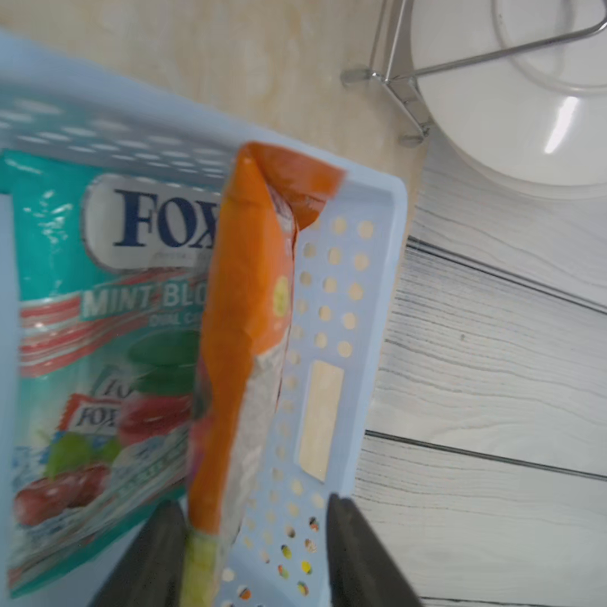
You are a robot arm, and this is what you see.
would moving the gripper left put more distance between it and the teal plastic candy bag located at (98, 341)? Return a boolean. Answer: False
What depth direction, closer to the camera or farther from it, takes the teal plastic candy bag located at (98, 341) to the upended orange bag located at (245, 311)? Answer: Closer
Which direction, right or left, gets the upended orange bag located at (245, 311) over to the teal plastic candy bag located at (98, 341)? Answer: Left
